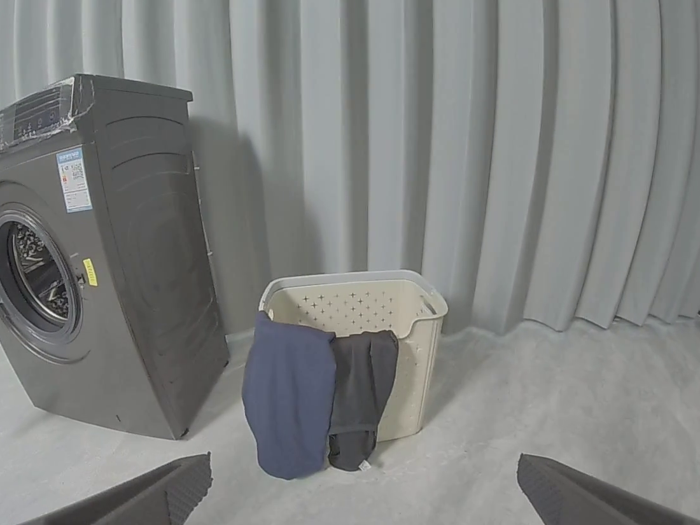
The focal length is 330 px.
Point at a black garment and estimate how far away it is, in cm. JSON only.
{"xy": [364, 396], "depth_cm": 61.9}
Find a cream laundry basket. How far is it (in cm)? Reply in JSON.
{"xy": [393, 294], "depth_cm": 86.5}
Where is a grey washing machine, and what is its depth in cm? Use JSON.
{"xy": [125, 249], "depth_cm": 56.4}
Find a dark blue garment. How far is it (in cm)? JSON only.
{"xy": [287, 396], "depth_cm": 59.8}
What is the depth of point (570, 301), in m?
1.102
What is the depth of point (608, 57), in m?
0.724
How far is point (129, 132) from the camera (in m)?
0.541
